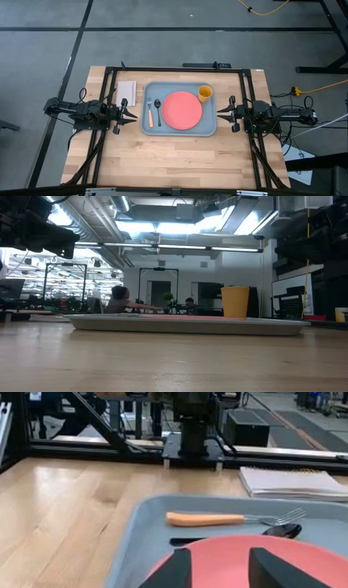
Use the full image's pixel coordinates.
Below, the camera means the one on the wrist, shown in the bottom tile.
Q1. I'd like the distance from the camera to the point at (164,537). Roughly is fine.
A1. 47 centimetres.

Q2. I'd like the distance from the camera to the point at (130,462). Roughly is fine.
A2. 77 centimetres.

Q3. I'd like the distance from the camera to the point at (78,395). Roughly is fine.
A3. 76 centimetres.

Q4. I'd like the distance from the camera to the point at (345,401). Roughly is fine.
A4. 517 centimetres.

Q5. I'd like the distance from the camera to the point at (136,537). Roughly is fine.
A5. 45 centimetres.

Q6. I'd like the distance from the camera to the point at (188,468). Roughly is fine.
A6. 75 centimetres.

